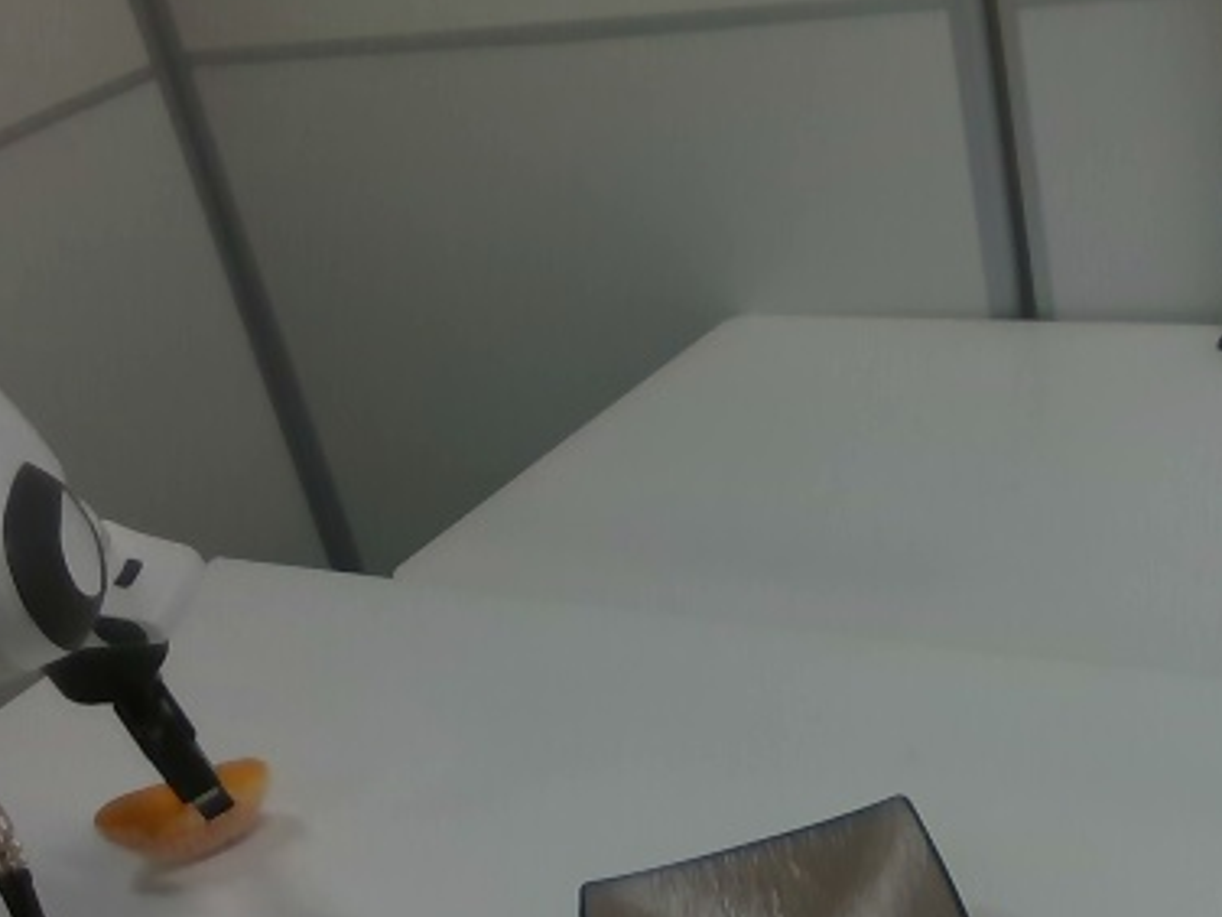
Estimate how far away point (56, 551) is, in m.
1.069
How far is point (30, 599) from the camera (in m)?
1.055
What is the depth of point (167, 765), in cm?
125.3
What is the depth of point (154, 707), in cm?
126.0
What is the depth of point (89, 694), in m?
1.237
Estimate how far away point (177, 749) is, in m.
1.253
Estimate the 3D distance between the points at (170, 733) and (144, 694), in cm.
3.3
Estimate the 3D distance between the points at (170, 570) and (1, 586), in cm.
14.8
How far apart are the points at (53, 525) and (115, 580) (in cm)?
10.6
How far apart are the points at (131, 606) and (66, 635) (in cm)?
9.2
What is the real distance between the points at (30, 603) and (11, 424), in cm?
12.3
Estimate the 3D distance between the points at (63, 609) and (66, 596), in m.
0.007
